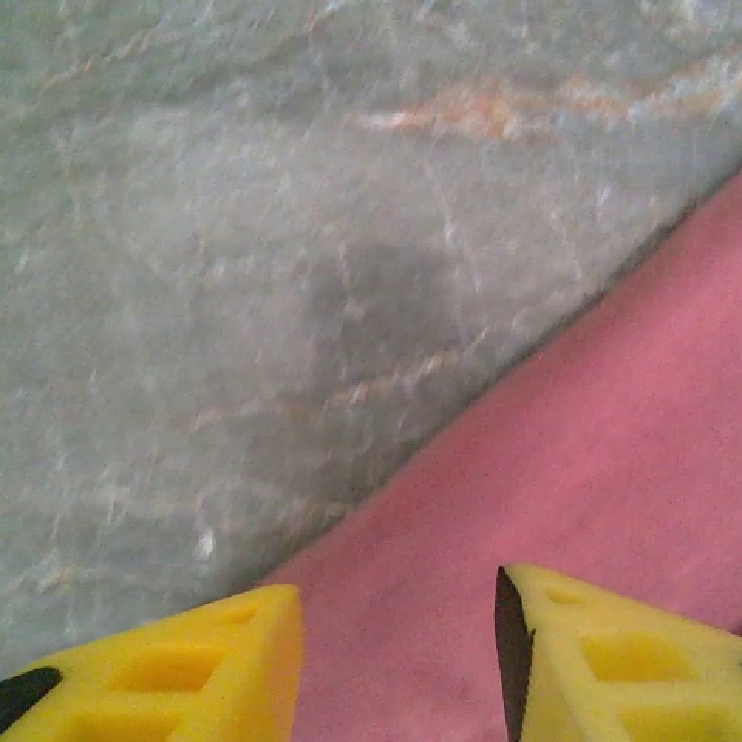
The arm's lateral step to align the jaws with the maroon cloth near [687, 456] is 6.1cm to the right.
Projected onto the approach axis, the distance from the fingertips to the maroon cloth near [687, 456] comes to 3.9cm.
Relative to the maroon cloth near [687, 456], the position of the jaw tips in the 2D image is lower.
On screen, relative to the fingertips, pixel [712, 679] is lower.
